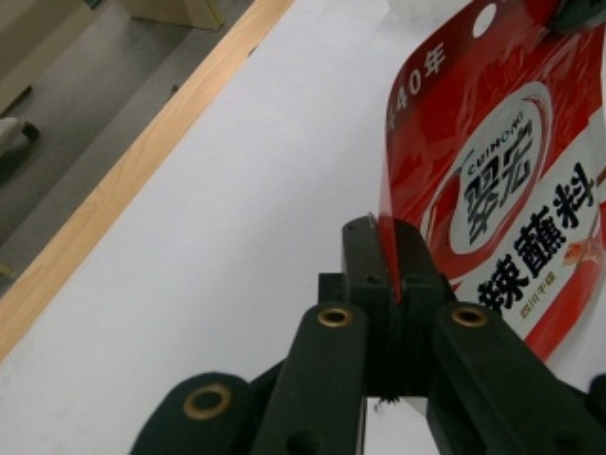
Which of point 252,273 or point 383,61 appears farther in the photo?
point 383,61

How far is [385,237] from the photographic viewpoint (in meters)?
0.098

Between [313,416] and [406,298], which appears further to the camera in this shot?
[406,298]

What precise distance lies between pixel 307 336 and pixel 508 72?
0.360ft

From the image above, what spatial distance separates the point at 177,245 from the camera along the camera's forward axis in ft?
1.219

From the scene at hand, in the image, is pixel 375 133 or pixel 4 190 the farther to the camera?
pixel 4 190

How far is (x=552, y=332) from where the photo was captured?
0.659ft

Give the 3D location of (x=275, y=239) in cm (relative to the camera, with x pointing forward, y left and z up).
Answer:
(34.0, 2.2, -1.0)

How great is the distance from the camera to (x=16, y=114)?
181.2 cm

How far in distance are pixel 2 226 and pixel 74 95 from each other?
1.982 ft

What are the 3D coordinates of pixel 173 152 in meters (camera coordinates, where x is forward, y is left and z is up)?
(0.434, 0.133, 0.077)

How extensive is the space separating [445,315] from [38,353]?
0.393 meters

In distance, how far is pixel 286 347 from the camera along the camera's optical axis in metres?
0.293

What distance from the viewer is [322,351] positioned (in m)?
0.065

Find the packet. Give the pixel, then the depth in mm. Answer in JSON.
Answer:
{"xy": [510, 179], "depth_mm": 151}

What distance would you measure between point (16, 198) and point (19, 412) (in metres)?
1.451

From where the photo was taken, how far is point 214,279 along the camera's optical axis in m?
0.340

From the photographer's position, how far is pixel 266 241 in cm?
34.2
